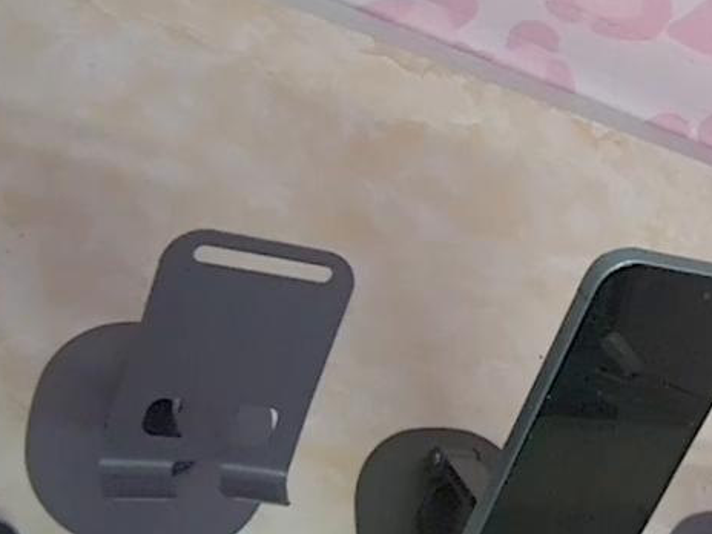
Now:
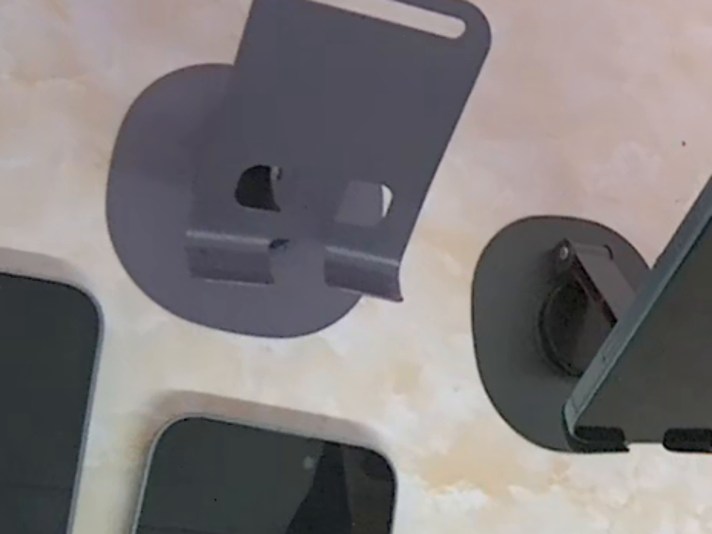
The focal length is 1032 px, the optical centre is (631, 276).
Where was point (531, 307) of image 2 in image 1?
[409, 510]
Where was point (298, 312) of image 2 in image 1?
[198, 527]
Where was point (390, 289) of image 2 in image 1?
[279, 495]
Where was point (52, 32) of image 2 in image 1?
out of view
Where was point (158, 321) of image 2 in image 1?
out of view
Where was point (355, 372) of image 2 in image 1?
out of view
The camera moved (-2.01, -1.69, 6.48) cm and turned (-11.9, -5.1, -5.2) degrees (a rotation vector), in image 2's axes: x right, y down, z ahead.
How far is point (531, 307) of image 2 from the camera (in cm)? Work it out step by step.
Same point in image 1: (409, 510)
Lens distortion: small, but non-square pixels can throw off triangulation
Estimated depth ≈ 36.7 cm
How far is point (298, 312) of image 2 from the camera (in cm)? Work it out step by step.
Same point in image 1: (198, 527)
Lens distortion: small, but non-square pixels can throw off triangulation
Estimated depth ≈ 32.2 cm
